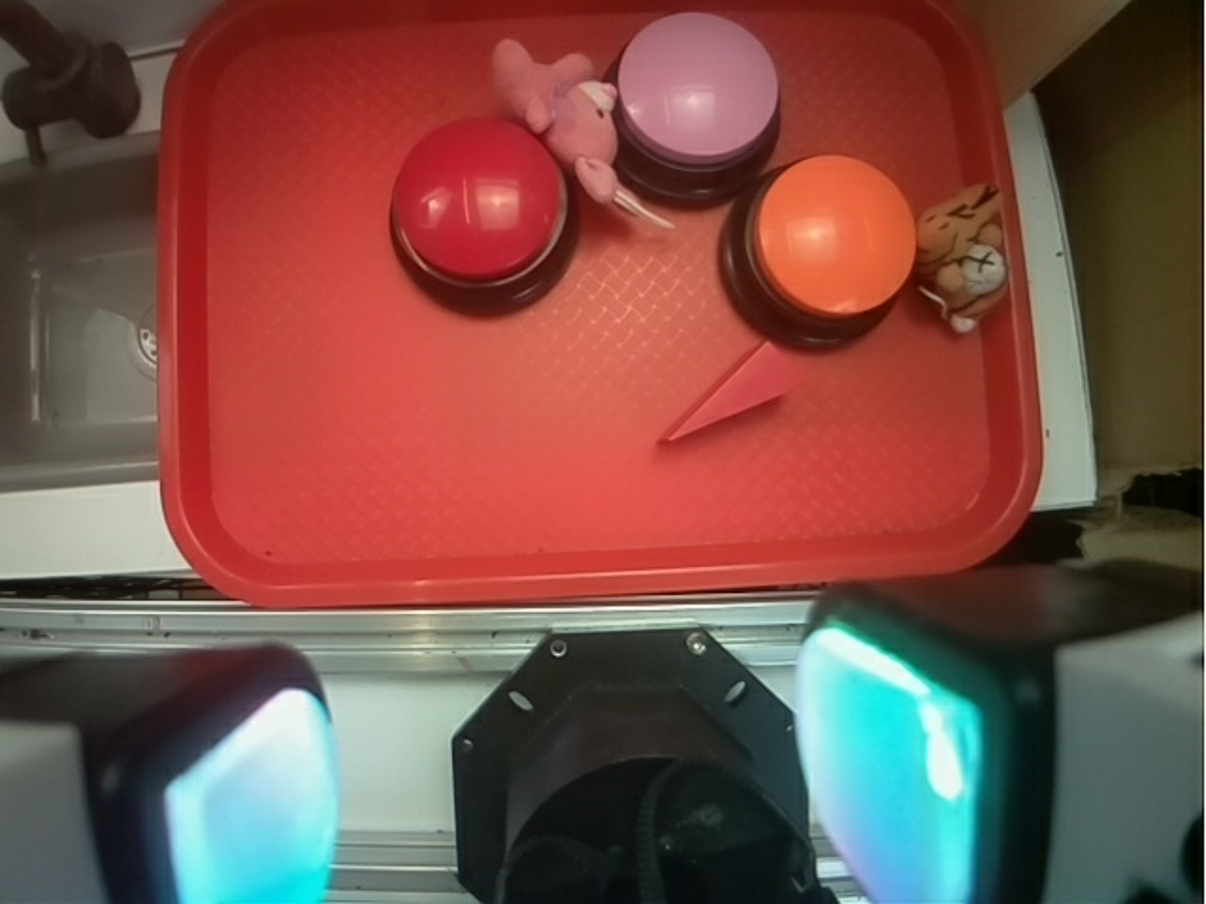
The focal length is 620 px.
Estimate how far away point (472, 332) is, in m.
0.297
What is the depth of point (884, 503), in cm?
29.7
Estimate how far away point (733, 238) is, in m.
0.283
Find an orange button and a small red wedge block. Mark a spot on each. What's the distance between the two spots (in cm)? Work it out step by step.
Orange button: at (830, 234), depth ~ 26.5 cm
Small red wedge block: at (733, 400), depth ~ 26.9 cm
Difference in the image plane ~ 8.3 cm
Depth difference = 26.9 - 26.5 = 0.4 cm
Distance = sqrt(difference in the image plane**2 + depth difference**2) = sqrt(8.3**2 + 0.4**2) = 8.3 cm
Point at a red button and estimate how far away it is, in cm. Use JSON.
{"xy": [481, 198], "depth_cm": 25.9}
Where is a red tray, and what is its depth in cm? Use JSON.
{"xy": [379, 490], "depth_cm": 29.4}
